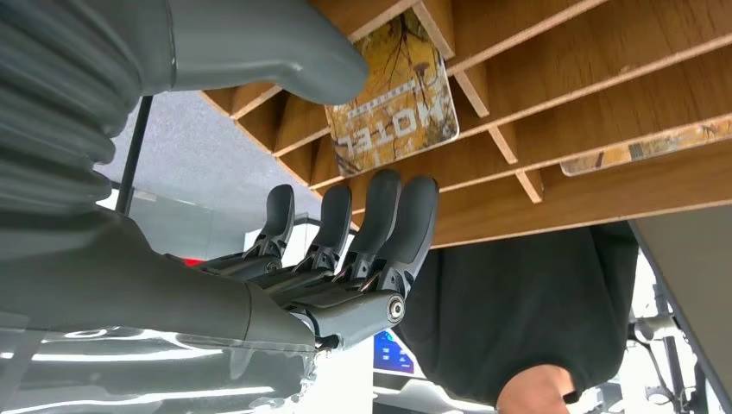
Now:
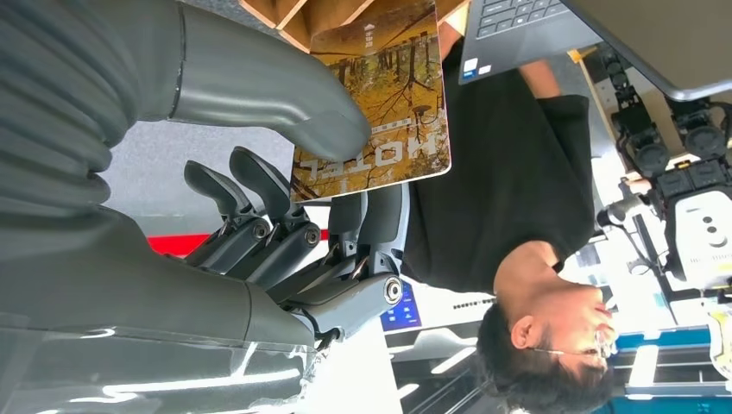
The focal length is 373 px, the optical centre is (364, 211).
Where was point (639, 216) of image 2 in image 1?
[670, 339]
